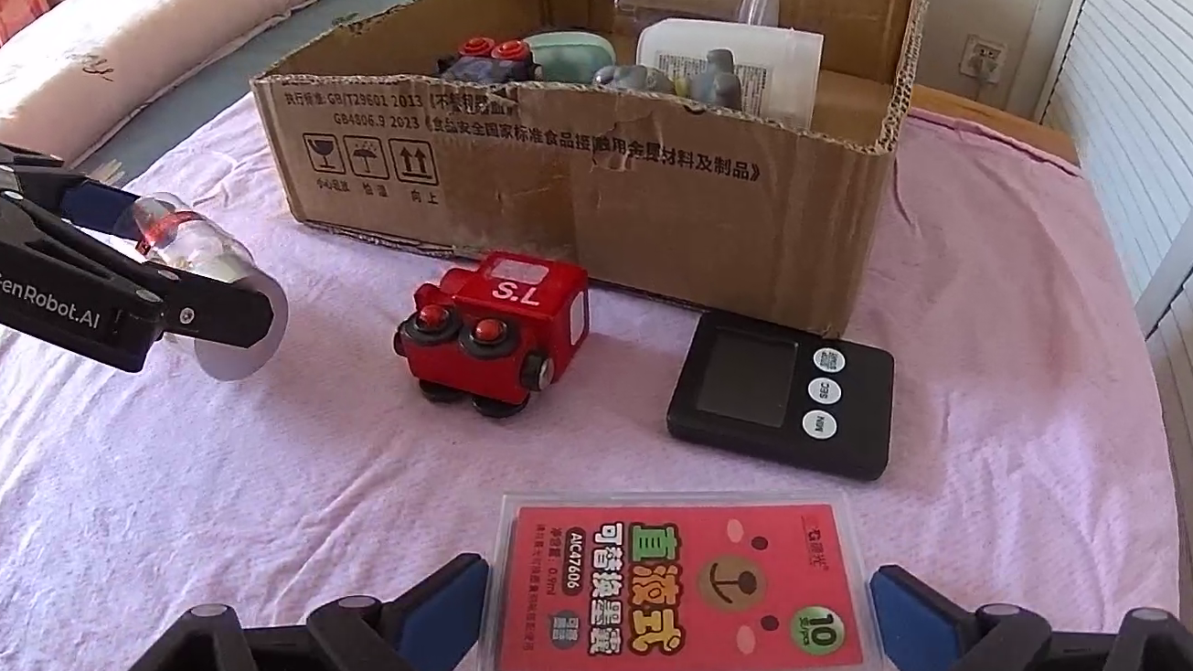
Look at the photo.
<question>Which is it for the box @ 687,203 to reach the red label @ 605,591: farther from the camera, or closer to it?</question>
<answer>closer</answer>
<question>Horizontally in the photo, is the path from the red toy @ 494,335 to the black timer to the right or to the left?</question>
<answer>right</answer>
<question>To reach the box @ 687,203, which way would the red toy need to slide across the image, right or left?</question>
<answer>right</answer>
